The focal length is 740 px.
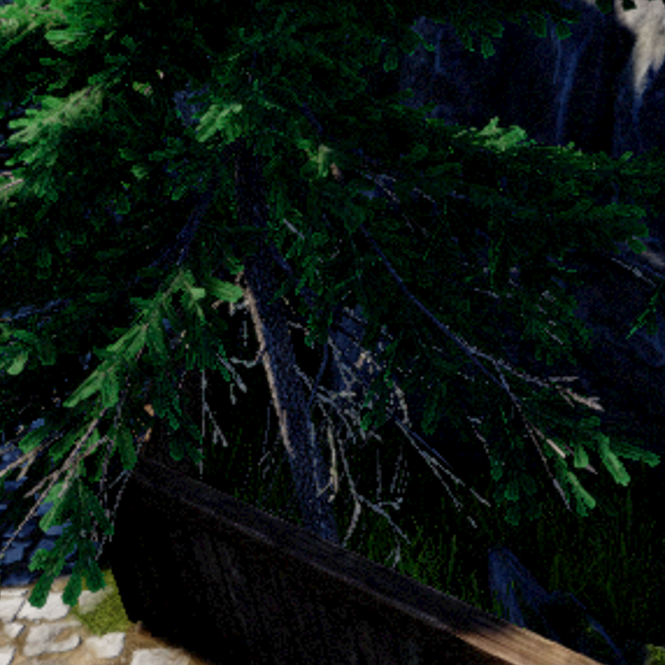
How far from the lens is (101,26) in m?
3.01

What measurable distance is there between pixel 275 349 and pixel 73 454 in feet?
6.75

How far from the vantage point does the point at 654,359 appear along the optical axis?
7.09 m

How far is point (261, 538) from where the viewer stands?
3744mm

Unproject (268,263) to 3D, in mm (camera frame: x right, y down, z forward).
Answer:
(-454, -494, 5016)

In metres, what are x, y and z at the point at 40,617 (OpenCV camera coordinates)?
(-1.96, 1.82, 5.12)

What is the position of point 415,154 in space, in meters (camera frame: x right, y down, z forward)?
(0.44, -1.00, 4.05)

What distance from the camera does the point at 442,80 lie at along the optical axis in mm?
8090

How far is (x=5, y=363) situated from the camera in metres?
3.68

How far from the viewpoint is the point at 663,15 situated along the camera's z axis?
6.07 meters

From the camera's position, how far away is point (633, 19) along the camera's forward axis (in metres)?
6.22

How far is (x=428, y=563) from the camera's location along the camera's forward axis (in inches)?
263

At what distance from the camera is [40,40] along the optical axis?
3328 mm
